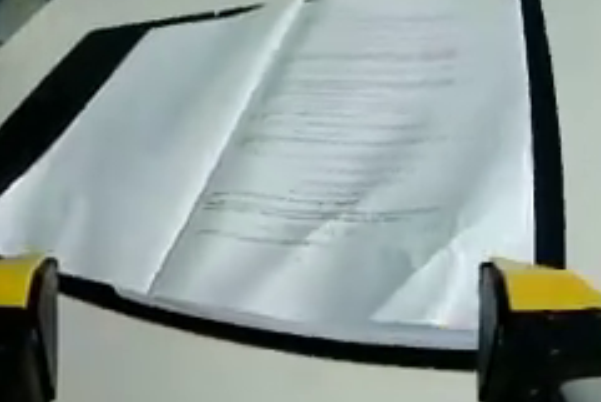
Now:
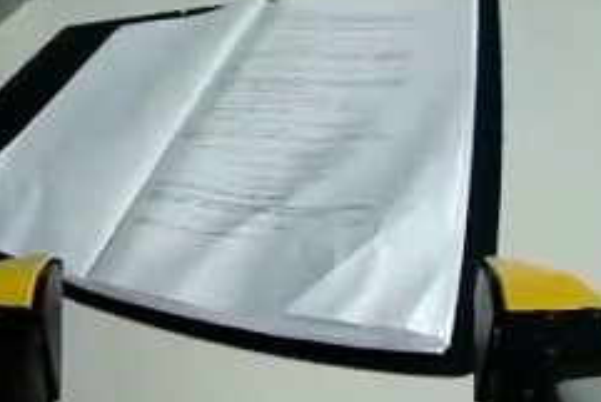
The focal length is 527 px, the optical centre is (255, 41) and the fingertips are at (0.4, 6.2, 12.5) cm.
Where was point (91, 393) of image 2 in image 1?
out of view
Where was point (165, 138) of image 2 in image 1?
[217, 146]
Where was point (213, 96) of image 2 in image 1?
[262, 100]
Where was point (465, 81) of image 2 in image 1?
[517, 79]
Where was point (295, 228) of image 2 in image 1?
[368, 234]
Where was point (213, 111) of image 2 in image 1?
[264, 116]
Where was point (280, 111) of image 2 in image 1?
[335, 114]
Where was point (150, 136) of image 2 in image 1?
[200, 143]
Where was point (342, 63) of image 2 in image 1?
[392, 64]
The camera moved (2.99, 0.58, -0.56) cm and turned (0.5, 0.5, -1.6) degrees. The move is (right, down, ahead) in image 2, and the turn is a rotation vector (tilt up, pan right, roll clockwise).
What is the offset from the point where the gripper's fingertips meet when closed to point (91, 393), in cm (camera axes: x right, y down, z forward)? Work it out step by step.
Match in image 1: out of view, so can't triangulate
Depth ≈ 19.9 cm
Right of the camera ≈ -7.7 cm
Down from the camera ≈ 16.6 cm
Offset = (right, down, depth) - fingertips = (-7.7, 16.6, 19.9) - (0.4, 6.2, 12.5) = (-8.1, 10.4, 7.4) cm
Is that point where the fingertips would close? no
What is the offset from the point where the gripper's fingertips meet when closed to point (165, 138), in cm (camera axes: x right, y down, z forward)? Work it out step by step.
Match in image 1: (217, 146)
Lens distortion: small
Corrected for the turn = (217, 146) rotated by (-0.5, -0.5, 1.6) degrees = (209, 150)
Parallax in x = 209 - 165 = 44 px
Pixels from centre = 209 - 255 = -46 px
Depth = (focal length · move right - pixels from centre · move ahead) / parallax = (527 · 2.99 - (-46) · (-0.56)) / 44 = (1575.73 - 25.76) / 44 = 1549.97 / 44 = 35.2 cm
Right of the camera ≈ -6.1 cm
Down from the camera ≈ 6.6 cm
Offset = (right, down, depth) - fingertips = (-6.1, 6.6, 35.2) - (0.4, 6.2, 12.5) = (-6.5, 0.4, 22.7) cm
Is that point where the fingertips would close? no
